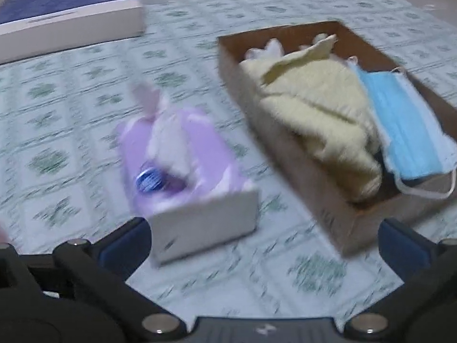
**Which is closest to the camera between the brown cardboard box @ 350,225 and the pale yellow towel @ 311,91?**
It looks like the brown cardboard box is nearer.

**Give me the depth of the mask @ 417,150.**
Around 34.6 cm.

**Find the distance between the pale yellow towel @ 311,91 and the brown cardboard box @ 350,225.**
Roughly 13.9 cm in a straight line.

